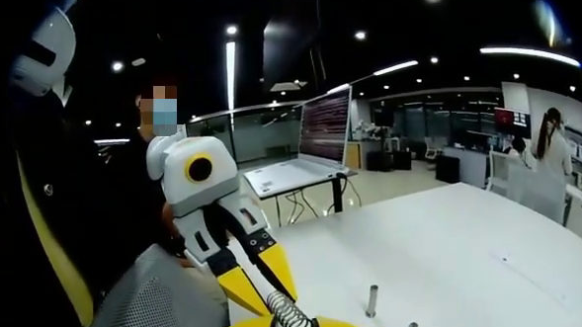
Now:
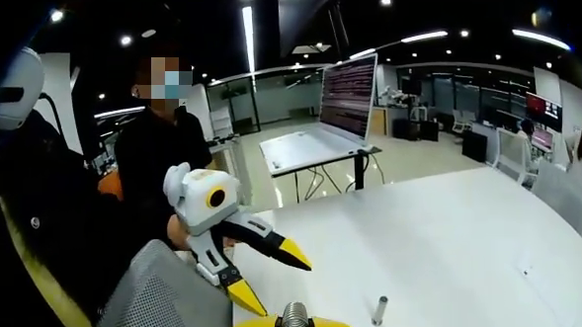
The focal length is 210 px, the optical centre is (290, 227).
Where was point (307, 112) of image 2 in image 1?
[283, 150]
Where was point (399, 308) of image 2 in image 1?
[389, 302]
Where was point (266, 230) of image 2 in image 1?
moved
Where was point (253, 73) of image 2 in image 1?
[232, 111]
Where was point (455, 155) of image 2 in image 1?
[429, 180]
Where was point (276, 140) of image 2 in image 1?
[257, 171]
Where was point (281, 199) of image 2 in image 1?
hidden
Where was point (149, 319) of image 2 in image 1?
[148, 316]
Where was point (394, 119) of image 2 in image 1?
[368, 152]
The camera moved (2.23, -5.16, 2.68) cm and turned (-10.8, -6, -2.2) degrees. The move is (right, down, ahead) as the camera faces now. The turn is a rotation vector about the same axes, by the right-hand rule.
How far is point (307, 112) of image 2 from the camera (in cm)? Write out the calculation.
Same point in image 1: (283, 150)
Lens distortion: too large to triangulate
Estimated depth ≈ 479.9 cm
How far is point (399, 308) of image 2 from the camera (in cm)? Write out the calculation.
Same point in image 1: (389, 302)
Lens distortion: too large to triangulate
Estimated depth ≈ 27.5 cm
